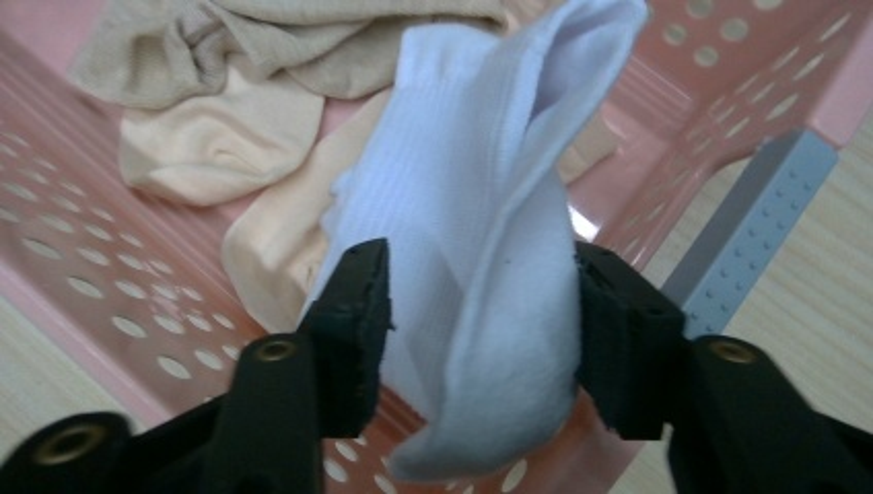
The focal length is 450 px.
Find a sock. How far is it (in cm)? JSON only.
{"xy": [211, 149], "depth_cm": 17.9}
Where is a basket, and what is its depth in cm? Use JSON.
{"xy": [744, 79], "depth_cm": 16.2}
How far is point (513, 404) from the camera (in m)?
0.082
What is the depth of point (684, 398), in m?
0.066
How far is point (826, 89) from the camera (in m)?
0.107
